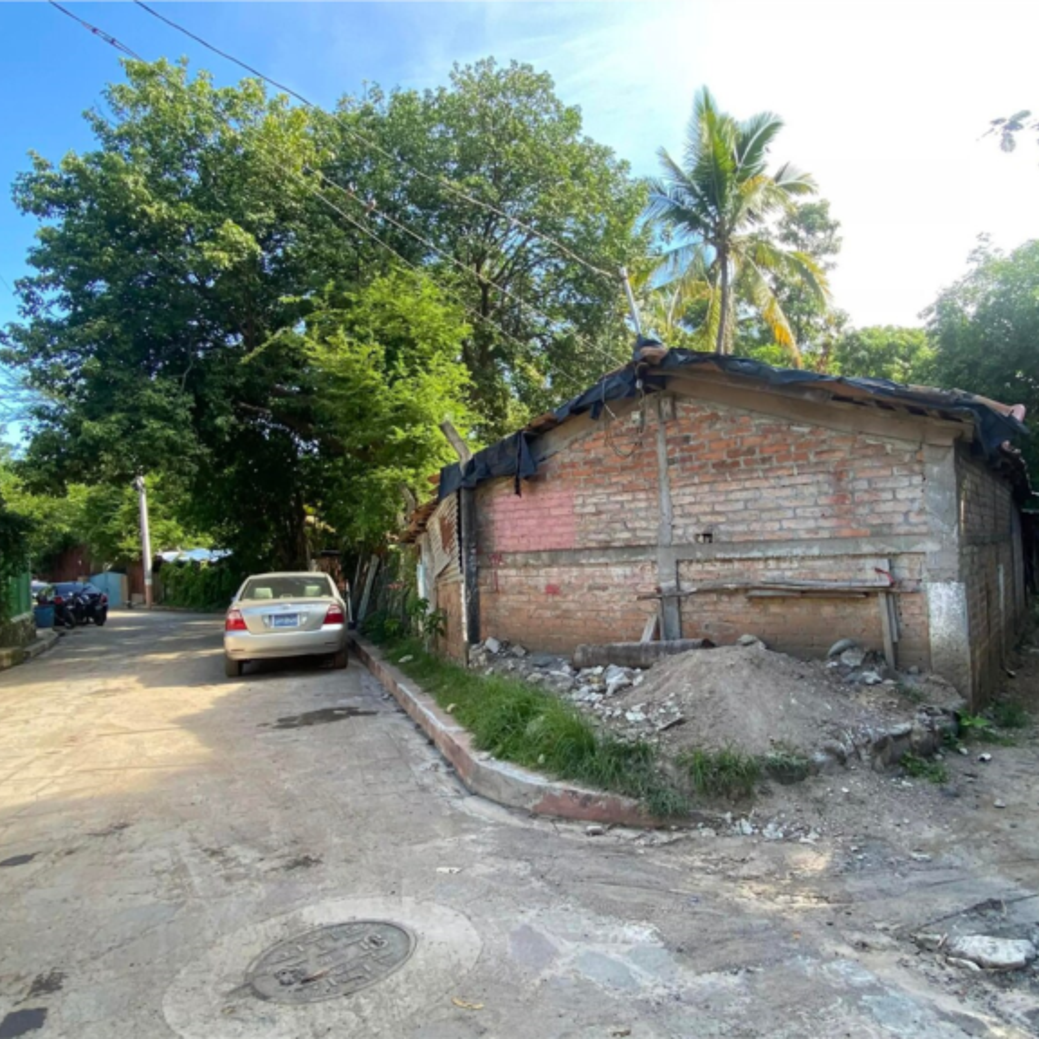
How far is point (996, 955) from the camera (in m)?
3.168
